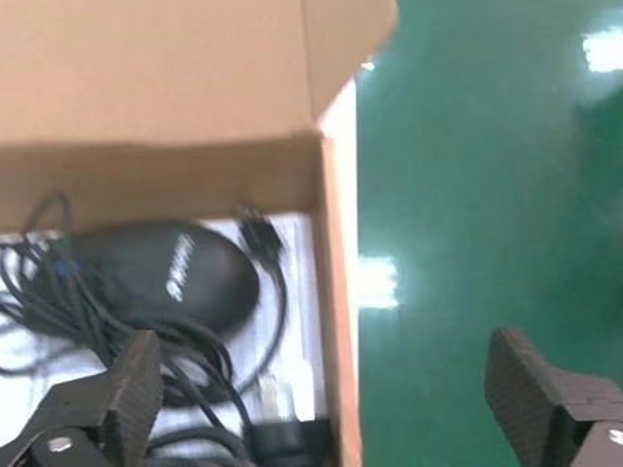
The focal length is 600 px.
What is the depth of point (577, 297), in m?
0.904
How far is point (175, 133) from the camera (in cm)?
26.3
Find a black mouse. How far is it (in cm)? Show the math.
Location: (169, 271)
Edge pixels: (47, 250), (259, 288)
Span in pixels = sqrt((259 - 47)^2 + (288 - 250)^2) = 215 px
Actual span ≈ 9.6 cm
Depth = focal length * actual span / span in pixels = 600 * 9.6 / 215 = 26.8 cm
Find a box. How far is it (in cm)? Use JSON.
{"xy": [136, 95], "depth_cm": 26.8}
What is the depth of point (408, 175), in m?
1.010
